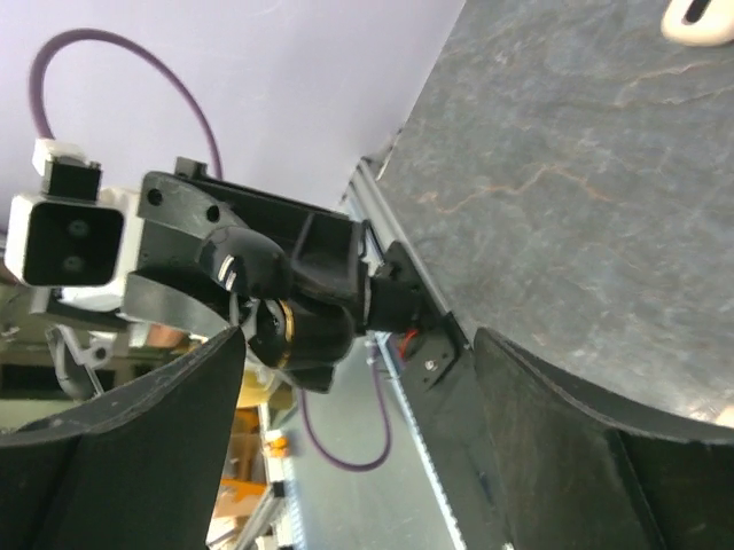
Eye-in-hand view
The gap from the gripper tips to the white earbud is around 30.7 centimeters.
